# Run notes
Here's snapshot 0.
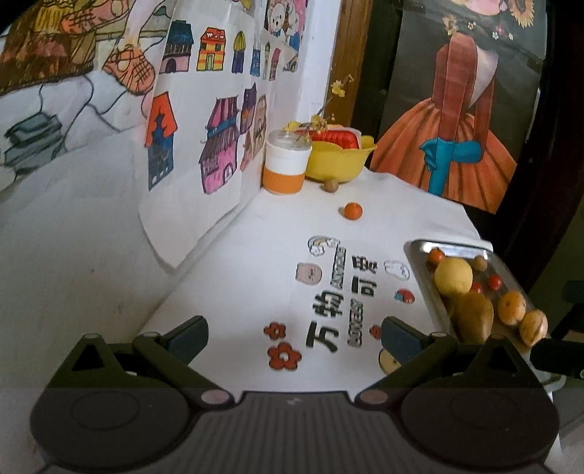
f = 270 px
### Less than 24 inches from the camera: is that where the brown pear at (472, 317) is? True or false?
True.

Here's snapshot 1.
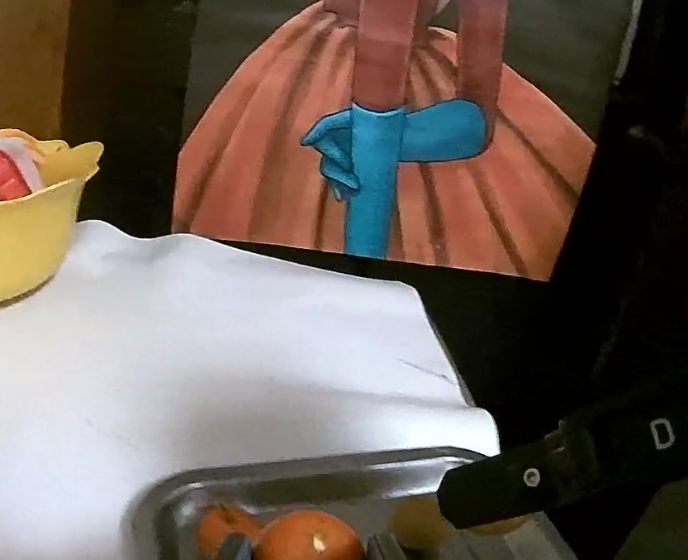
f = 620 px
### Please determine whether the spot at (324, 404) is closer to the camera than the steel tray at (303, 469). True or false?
False.

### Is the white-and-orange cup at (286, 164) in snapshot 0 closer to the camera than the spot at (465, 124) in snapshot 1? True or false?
True.

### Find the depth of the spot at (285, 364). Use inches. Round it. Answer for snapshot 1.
17 inches.

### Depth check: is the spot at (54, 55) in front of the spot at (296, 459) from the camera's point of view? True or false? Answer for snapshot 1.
False.

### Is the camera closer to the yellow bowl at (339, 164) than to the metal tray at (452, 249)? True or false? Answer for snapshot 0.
False.

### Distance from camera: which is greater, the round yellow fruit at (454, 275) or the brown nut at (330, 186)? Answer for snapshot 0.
The brown nut.

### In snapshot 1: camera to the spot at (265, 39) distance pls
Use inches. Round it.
29 inches.

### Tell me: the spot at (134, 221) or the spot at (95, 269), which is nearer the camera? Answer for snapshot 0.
The spot at (95, 269).

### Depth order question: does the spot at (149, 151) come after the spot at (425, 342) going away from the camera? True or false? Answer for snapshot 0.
True.

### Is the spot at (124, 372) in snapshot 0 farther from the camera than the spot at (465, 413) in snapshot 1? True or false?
False.

